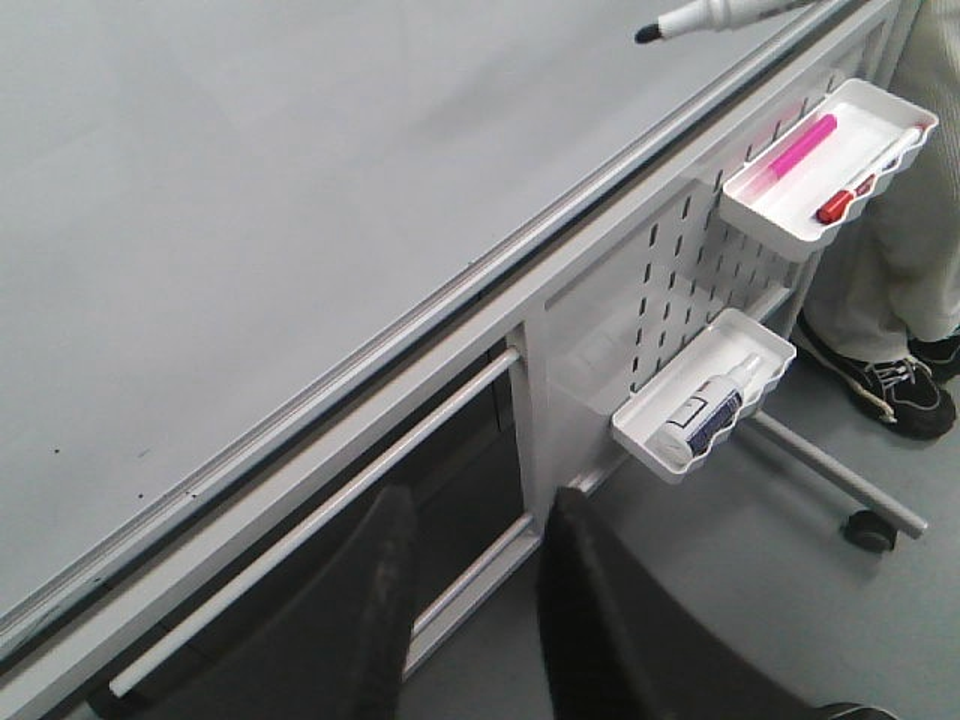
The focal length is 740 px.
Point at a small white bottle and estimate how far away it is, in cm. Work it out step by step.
Location: (708, 411)
Endpoints: (696, 391), (728, 422)
Apparent size = sqrt((728 - 696)**2 + (422 - 391)**2) = 45 px
Physical size ~ 4.1 cm
Distance = focal length * physical size / apparent size = 740 * 4.1 / 45 = 67.4 cm
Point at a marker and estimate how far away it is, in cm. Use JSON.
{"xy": [858, 186], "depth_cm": 59.7}
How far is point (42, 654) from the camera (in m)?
0.340
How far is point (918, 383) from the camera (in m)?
1.187
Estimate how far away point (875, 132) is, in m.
0.645
